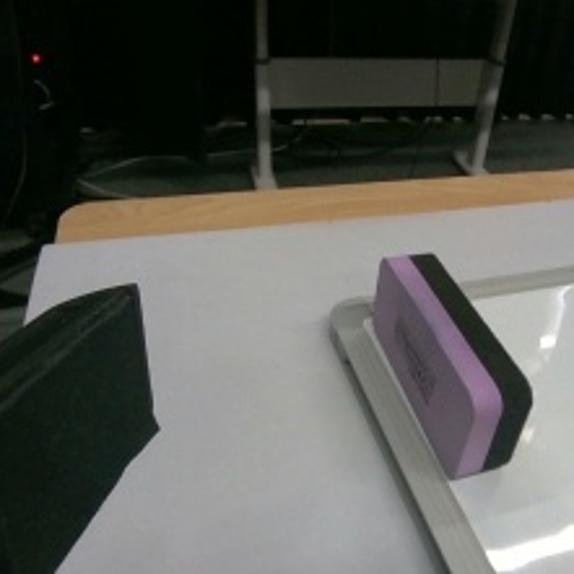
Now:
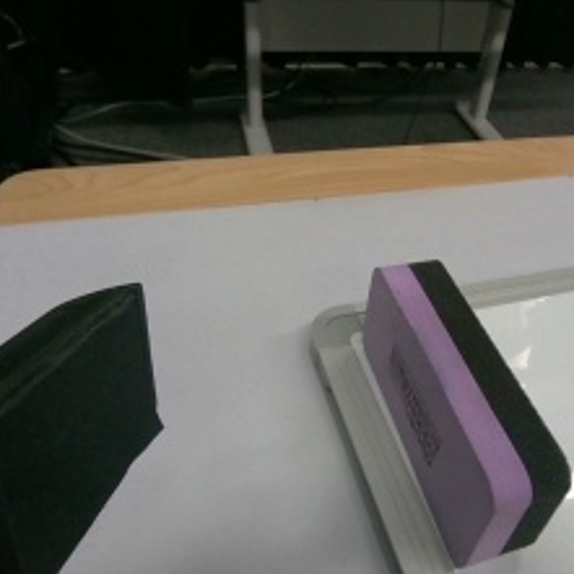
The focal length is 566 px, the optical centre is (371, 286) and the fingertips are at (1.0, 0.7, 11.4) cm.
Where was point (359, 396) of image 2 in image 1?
[372, 365]
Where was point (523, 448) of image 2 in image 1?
[496, 375]
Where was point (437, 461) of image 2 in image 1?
[433, 397]
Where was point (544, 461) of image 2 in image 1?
[511, 384]
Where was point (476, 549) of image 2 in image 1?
[463, 455]
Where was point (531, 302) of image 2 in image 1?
[511, 296]
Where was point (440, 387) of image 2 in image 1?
[433, 337]
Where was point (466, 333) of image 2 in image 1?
[453, 301]
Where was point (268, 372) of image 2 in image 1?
[296, 350]
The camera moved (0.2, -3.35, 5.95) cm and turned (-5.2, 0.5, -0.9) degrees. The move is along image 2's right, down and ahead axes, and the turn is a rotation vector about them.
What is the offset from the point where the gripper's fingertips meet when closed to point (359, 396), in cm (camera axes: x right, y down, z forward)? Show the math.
In image 1: (372, 365)
Lens distortion: small
Corrected for the turn = (372, 365) rotated by (5.2, -0.5, 0.9) degrees = (366, 313)
Shift in y = 313 - 396 = -83 px
Pixels from centre = 313 - 286 = 27 px
Depth = (focal length · move down - pixels from centre · move ahead) / shift = (566 · (-3.35) - 27 · 5.95) / (-83) = (-1896.1 - 160.65) / (-83) = -2056.75 / (-83) = 24.8 cm
Right of the camera = (x - centre x) · depth / focal length = (359 - 371) · 24.8 / 566 = -0.5 cm
Down from the camera = (y - centre y) · depth / focal length = (396 - 286) · 24.8 / 566 = 4.8 cm
Offset = (right, down, depth) - fingertips = (-0.5, 4.8, 24.8) - (1.0, 0.7, 11.4) = (-1.5, 4.1, 13.4) cm
Would the fingertips close on that exact spot? no
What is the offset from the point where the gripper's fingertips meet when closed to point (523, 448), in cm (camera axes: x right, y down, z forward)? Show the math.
In image 1: (496, 375)
Lens distortion: small
Corrected for the turn = (496, 375) rotated by (5.2, -0.5, 0.9) degrees = (489, 325)
Shift in y = 325 - 448 = -123 px
Pixels from centre = 325 - 286 = 39 px
Depth = (focal length · move down - pixels from centre · move ahead) / shift = (566 · (-3.35) - 39 · 5.95) / (-123) = (-1896.1 - 232.05) / (-123) = -2128.15 / (-123) = 17.3 cm
Right of the camera = (x - centre x) · depth / focal length = (523 - 371) · 17.3 / 566 = 4.6 cm
Down from the camera = (y - centre y) · depth / focal length = (448 - 286) · 17.3 / 566 = 5.0 cm
Offset = (right, down, depth) - fingertips = (4.6, 5.0, 17.3) - (1.0, 0.7, 11.4) = (3.6, 4.3, 5.9) cm
Would the fingertips close on that exact spot? no
